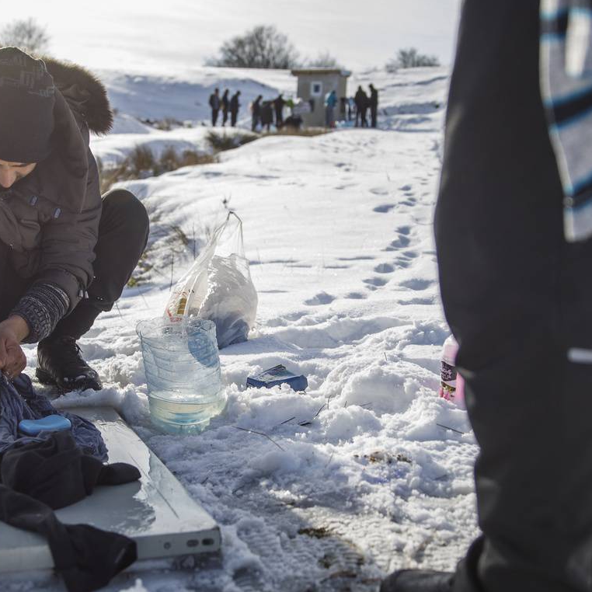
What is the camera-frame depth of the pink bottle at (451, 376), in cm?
280.7
